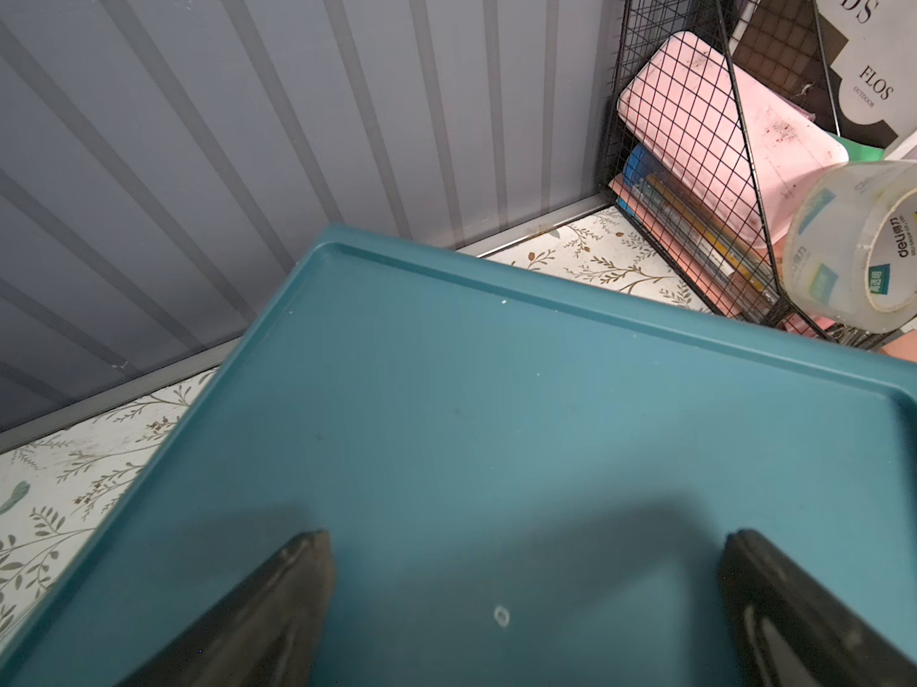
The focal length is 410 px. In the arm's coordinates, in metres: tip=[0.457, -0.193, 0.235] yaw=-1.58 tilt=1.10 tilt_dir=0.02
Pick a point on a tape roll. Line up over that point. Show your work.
Tape roll: at (878, 218)
Where the gripper would land: (521, 551)
Error right in the image: about 0.220 m
Error up in the image: about 0.182 m
Image right, in the arm's axes = (cos(yaw), sin(yaw)) = (cos(-1.58), sin(-1.58)) = (-0.009, -1.000)
Image up, in the arm's axes = (-sin(yaw), cos(yaw)) = (1.000, -0.009)
Move = error right * image right + error up * image up = 0.220 * (-0.009, -1.000) + 0.182 * (1.000, -0.009) = (0.180, -0.222) m
Goal = tip + move = (0.457, -0.193) + (0.180, -0.222) = (0.637, -0.415) m
Length of the move = sqrt(0.180^2 + (-0.222)^2) = 0.286 m
Lined up already (within 0.02 m)? 0.286 >= 0.02, so no
